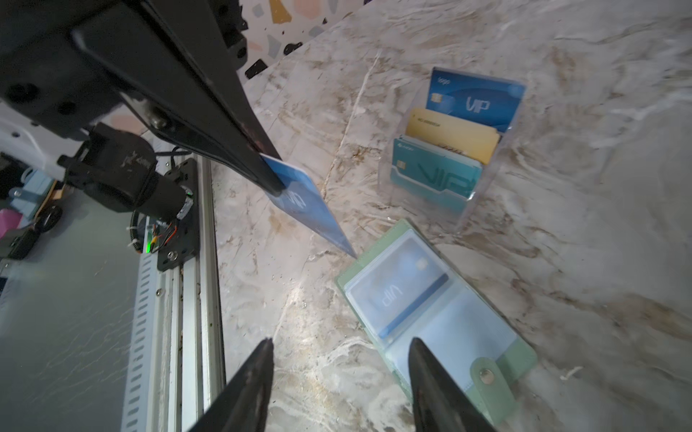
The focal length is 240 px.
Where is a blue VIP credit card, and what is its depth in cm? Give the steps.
Location: (481, 99)
Endpoints: (430, 82), (516, 109)
Apparent size = sqrt((516 - 430)**2 + (109 - 82)**2) = 90 px
True size ~ 8.6 cm
Distance from the camera = focal length * true size / apparent size = 240 * 8.6 / 90 = 22.9 cm
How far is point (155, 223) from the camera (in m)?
0.421
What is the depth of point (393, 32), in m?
0.430
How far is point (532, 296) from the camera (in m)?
0.213
